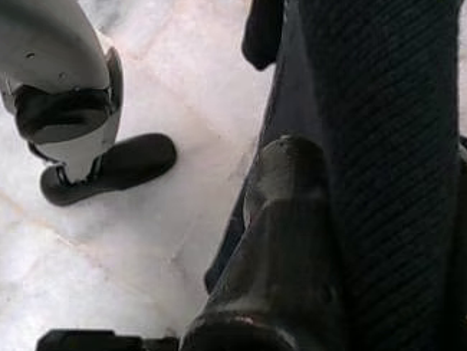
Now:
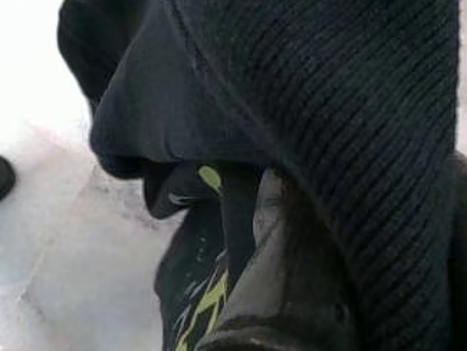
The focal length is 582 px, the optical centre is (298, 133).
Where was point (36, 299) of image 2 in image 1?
[183, 264]
